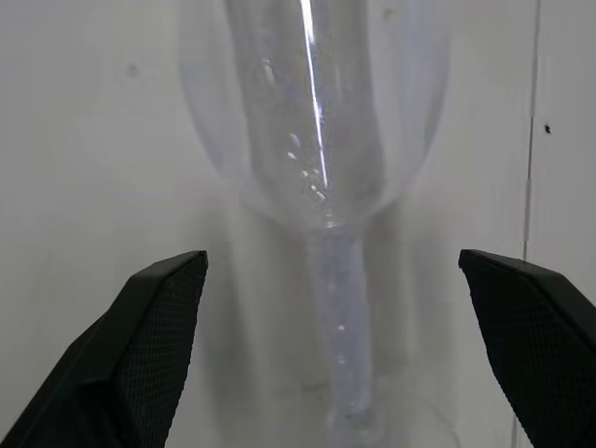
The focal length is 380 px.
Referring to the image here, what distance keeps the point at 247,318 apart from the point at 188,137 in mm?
72

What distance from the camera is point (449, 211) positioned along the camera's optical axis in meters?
0.162

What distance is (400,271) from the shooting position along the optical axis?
0.516 ft

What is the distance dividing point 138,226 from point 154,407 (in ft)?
0.268

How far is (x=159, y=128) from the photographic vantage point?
0.130m

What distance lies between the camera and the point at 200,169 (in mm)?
136

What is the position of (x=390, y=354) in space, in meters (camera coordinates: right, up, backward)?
(0.039, -0.055, -0.161)

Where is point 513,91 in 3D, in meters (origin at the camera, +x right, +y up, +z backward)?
(0.093, 0.057, -0.166)

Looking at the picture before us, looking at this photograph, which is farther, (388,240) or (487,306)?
(388,240)

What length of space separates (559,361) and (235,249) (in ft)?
0.351

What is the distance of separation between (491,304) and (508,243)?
10.8cm

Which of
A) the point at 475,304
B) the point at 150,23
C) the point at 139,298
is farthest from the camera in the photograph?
the point at 150,23

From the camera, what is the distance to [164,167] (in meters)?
0.133

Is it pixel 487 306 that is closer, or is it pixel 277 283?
pixel 487 306

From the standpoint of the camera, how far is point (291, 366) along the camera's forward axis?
15.8 cm

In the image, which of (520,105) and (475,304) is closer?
(475,304)

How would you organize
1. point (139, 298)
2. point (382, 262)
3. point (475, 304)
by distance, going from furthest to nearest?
1. point (382, 262)
2. point (475, 304)
3. point (139, 298)

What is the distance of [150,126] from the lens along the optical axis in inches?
5.10

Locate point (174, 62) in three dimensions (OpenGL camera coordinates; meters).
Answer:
(-0.042, 0.054, -0.129)

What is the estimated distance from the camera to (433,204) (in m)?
0.158

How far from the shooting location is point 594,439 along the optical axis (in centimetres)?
6.1

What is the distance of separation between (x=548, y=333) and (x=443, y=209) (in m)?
0.098

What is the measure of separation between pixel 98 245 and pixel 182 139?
0.155 feet
